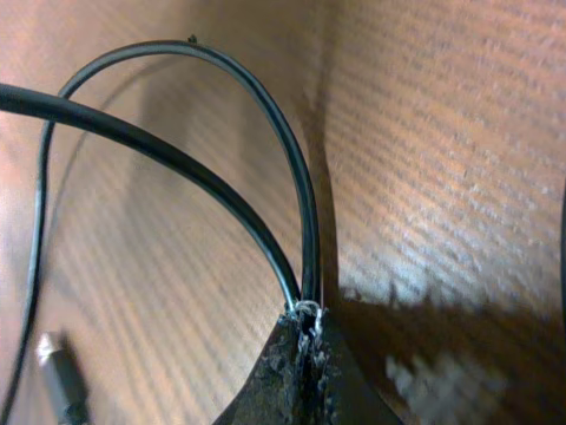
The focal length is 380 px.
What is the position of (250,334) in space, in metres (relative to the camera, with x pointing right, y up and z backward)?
(-0.009, -0.036, -0.113)

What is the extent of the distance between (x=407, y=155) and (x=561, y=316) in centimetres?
4.5

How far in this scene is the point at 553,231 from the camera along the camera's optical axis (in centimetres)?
7.1

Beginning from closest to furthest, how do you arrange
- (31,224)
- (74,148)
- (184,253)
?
(184,253) < (74,148) < (31,224)

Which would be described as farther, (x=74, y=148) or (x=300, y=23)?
(x=74, y=148)

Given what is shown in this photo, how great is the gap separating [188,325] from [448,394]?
0.09m

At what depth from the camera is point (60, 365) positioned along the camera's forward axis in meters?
0.17

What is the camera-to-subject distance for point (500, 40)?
0.08 metres

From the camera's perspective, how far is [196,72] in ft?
0.48

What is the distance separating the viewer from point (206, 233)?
131 mm

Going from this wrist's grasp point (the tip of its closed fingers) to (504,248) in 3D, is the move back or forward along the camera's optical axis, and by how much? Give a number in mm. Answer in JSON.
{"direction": "back", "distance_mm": 19}

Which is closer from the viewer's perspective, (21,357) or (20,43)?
(21,357)

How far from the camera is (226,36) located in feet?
0.45

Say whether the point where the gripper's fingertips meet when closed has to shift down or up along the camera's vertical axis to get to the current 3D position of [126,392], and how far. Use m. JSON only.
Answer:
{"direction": "down", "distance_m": 0.034}

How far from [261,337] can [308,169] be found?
0.164 feet

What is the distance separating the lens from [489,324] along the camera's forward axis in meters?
0.07

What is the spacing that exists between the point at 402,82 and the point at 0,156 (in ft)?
0.93

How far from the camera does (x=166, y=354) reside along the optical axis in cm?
13.6

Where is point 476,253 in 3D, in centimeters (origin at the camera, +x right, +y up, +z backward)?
(4.1, -0.9, -7.8)

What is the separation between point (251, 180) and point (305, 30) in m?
0.05

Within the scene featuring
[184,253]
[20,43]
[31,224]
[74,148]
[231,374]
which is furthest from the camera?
[20,43]

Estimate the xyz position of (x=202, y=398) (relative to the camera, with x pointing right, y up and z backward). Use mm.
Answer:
(-26, -59, -123)

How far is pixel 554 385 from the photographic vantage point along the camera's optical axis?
0.07 m

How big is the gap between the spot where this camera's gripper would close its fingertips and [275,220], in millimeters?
37

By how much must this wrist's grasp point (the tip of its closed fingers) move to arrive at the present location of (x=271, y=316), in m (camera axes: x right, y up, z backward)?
(-0.007, 0.005, -0.015)

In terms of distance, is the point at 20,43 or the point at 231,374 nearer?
the point at 231,374

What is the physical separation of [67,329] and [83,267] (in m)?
0.03
